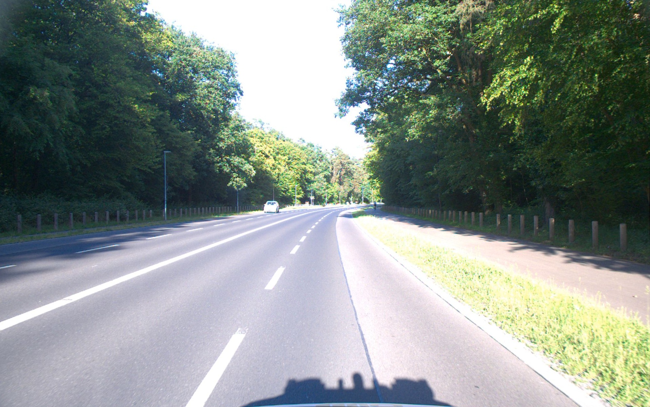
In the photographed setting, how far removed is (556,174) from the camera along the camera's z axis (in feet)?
71.2

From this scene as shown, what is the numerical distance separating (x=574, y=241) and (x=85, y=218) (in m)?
26.5

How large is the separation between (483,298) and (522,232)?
50.5ft

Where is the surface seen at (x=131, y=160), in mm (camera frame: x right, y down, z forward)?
(-14412, -2757, 39662)

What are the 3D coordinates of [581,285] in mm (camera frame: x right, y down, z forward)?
(4572, 1481, 9971)

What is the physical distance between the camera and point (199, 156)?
6093 centimetres

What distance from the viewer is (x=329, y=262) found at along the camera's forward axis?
1378cm

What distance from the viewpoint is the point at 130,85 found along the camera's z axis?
39592 millimetres

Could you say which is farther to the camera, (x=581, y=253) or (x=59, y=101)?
(x=59, y=101)

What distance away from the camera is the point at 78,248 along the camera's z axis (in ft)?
54.7

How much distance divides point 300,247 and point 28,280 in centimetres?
899

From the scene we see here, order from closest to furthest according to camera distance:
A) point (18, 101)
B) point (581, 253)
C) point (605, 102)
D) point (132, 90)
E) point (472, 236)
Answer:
point (581, 253)
point (605, 102)
point (472, 236)
point (18, 101)
point (132, 90)

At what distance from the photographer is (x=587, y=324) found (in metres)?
6.35

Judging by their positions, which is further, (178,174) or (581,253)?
(178,174)

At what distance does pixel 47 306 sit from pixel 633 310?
8.26 meters

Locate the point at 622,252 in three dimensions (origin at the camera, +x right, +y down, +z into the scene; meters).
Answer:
(8.07, 1.37, 15.11)

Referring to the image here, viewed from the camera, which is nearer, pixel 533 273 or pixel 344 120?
pixel 533 273

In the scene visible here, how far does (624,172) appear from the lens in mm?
17268

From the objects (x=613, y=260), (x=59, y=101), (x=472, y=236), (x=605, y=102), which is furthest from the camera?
(x=59, y=101)

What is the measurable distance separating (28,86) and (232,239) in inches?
585

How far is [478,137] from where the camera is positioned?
32.0 metres

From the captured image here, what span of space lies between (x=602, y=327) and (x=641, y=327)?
59 centimetres

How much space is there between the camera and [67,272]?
11120 millimetres
